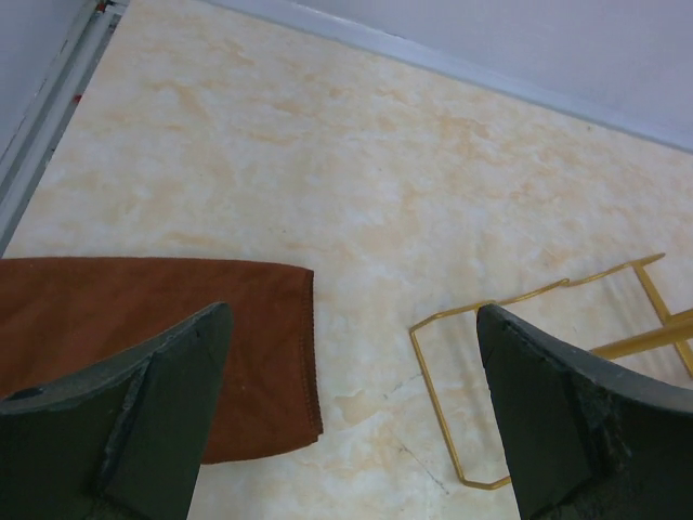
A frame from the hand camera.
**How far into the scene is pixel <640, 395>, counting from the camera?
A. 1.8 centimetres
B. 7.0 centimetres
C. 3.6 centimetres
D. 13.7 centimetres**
B. 7.0 centimetres

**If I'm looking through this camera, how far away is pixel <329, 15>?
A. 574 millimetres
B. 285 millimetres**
A. 574 millimetres

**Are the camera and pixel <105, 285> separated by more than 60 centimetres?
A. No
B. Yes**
A. No

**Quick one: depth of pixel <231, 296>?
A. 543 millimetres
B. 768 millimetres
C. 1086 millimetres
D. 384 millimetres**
D. 384 millimetres

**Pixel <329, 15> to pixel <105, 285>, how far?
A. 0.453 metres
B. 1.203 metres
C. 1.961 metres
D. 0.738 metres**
A. 0.453 metres

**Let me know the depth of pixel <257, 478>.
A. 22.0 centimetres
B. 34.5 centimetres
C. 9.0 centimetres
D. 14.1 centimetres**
B. 34.5 centimetres

